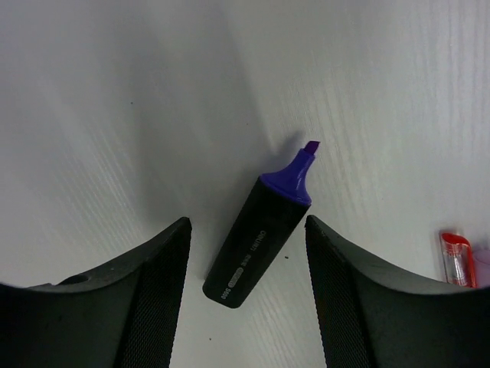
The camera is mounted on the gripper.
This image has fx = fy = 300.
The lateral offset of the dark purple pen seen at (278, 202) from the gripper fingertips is 0.015 m to the right.
